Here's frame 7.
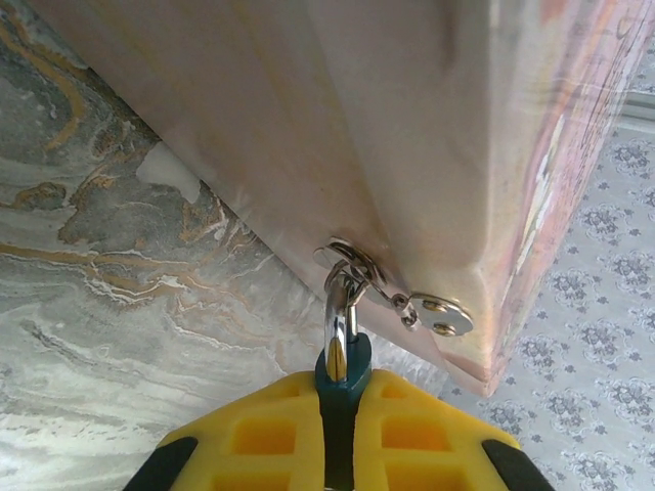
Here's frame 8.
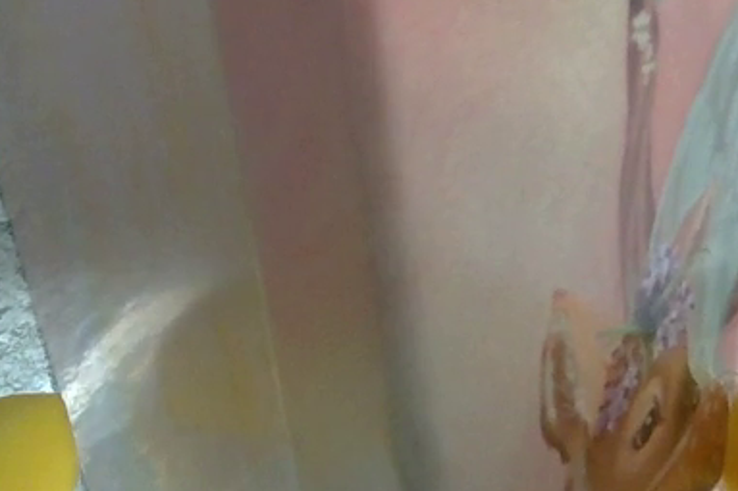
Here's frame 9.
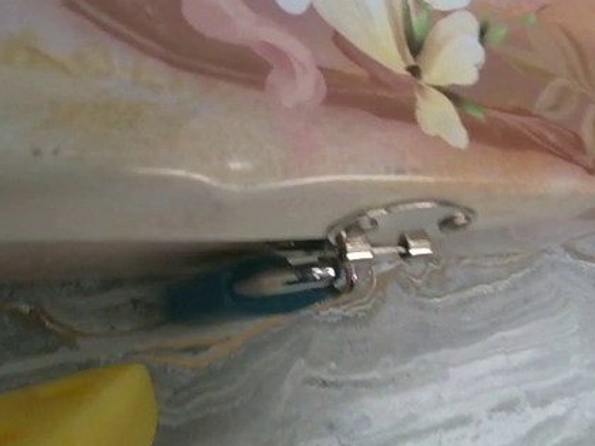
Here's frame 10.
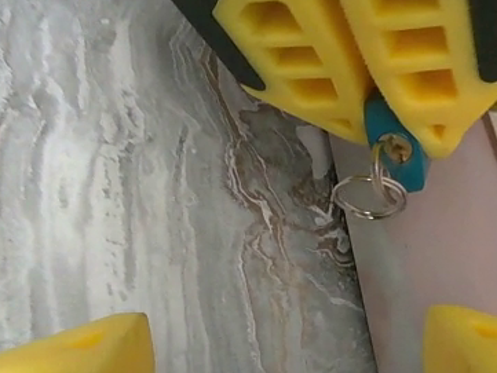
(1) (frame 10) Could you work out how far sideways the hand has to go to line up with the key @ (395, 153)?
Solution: 2.4 cm to the right.
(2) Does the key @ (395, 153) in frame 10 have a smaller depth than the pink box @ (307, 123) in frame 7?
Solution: No.
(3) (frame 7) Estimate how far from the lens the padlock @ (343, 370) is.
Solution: 7.9 cm.
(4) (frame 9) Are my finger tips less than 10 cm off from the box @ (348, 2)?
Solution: Yes.
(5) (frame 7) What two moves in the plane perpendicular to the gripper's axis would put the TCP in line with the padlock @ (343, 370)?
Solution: 0.1 cm to the right and 1.6 cm up.
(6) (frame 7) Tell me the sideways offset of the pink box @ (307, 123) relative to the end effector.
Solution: 0.5 cm to the left.
